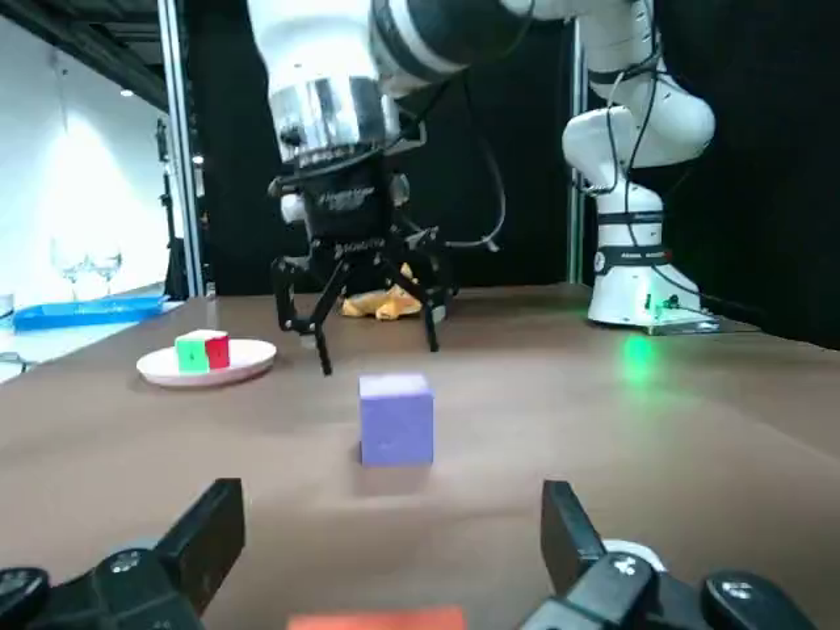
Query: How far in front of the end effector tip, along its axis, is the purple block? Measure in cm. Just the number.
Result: 25.3
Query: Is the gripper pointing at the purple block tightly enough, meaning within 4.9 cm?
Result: No
